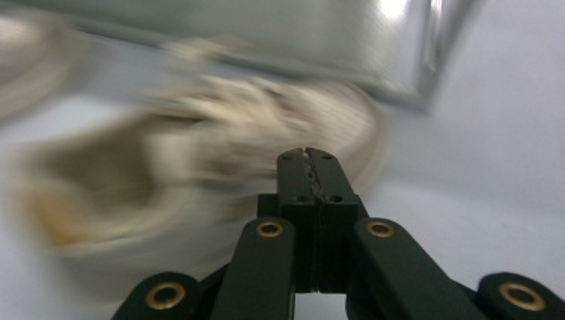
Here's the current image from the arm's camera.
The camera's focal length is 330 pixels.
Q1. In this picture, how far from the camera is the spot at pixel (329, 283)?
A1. around 7.9cm

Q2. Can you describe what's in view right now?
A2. My closed black gripper is in front of a blurry, off-white lace-up shoe on a pale surface, with part of another pale item at the left edge and a grey metallic-looking object behind.

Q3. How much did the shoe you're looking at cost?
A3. I can't tell its price from a photo.

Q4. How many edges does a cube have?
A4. Twelve edges.

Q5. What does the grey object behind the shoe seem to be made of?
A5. It looks like it's made of metal.

